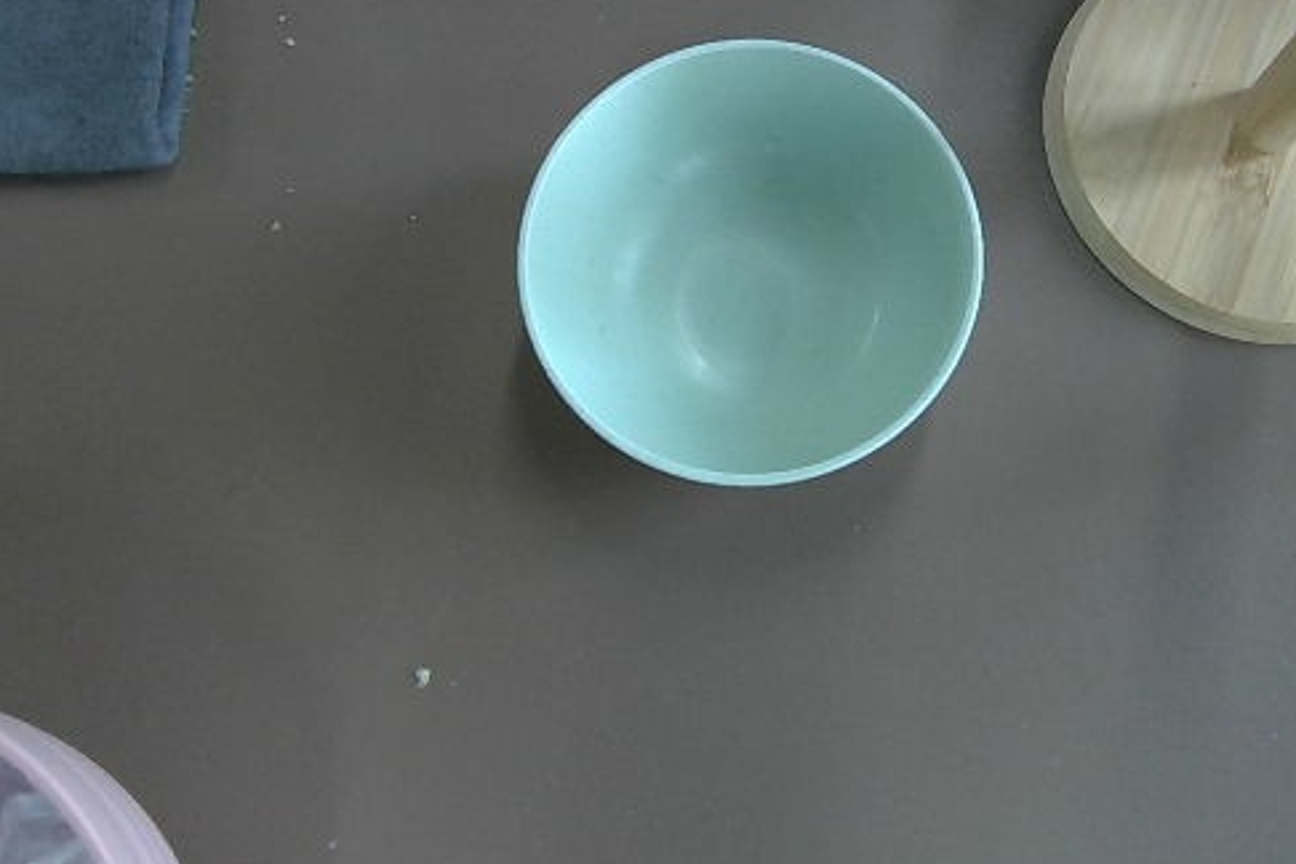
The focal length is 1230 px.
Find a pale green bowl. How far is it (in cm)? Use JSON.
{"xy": [750, 257], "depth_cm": 40.6}
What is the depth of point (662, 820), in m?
0.37
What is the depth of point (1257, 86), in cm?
39.6
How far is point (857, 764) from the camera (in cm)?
37.1
